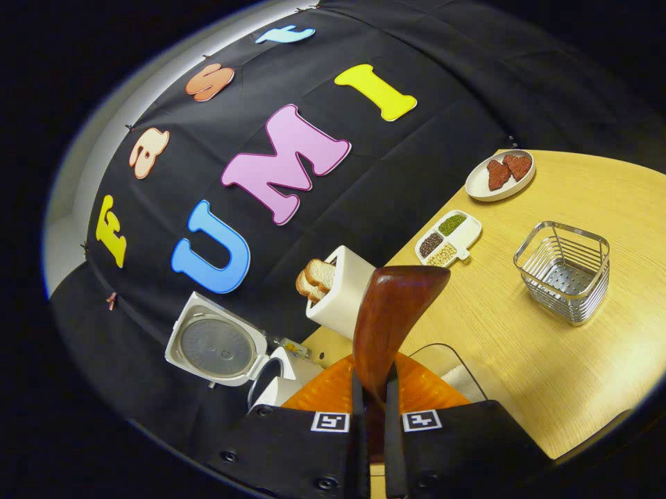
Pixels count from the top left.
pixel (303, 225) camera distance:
69.4 centimetres
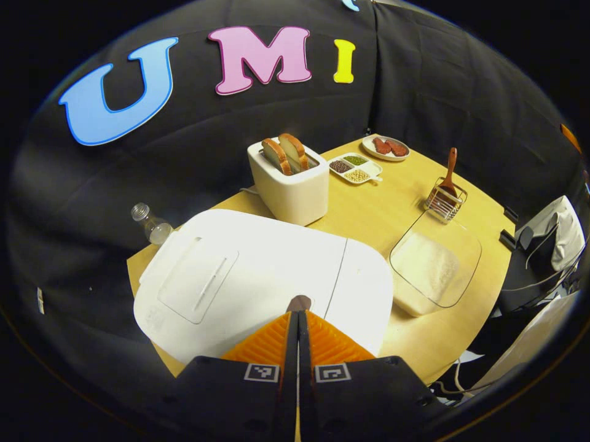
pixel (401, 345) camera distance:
26.0 centimetres
